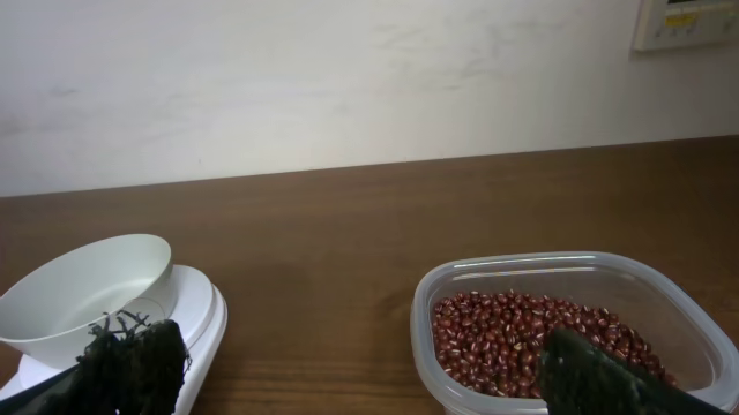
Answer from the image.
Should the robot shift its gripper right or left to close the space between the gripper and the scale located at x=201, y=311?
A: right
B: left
B: left
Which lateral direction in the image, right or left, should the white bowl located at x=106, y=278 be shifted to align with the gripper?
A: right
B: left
A: right
